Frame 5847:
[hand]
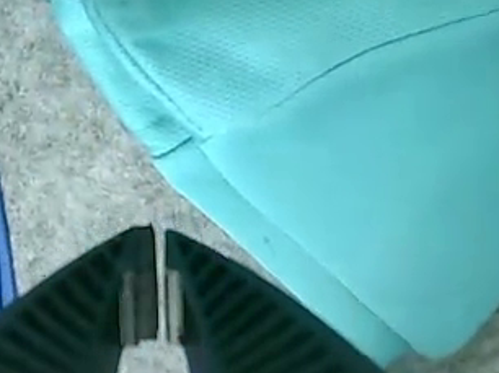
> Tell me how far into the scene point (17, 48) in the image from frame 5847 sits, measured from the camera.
17.4 cm
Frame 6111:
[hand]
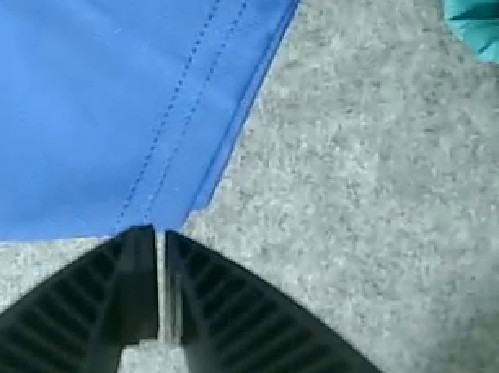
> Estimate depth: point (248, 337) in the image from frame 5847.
10.4 cm
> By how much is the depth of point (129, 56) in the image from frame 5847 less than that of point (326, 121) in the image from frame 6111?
3.5 cm
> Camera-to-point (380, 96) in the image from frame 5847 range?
19.0 cm
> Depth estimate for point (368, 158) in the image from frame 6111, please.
21.5 cm
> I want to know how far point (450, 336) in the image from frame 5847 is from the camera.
23.2 cm
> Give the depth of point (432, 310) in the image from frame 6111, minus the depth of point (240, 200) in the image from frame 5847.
3.4 cm
